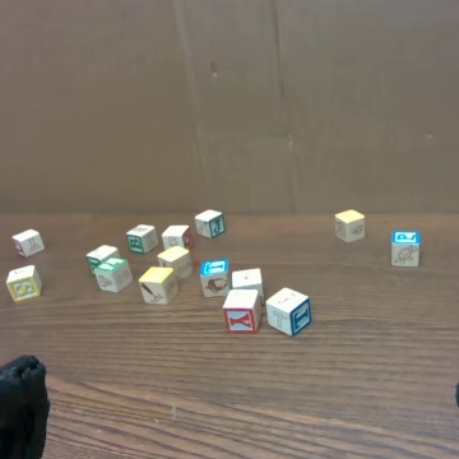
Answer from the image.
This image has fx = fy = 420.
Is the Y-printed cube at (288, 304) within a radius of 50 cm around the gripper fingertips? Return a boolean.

True

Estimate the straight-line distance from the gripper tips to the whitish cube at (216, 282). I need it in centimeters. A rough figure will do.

About 37 cm from the whitish cube at (216, 282).

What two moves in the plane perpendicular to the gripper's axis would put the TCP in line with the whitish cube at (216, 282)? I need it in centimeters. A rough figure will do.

The in-plane displacement from the gripper axis to the whitish cube at (216, 282) amounts to 5 cm to the left and 17 cm down.

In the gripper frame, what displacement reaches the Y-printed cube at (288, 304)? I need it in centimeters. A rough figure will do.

Shift 2 cm to the right, 15 cm down and 25 cm forward.

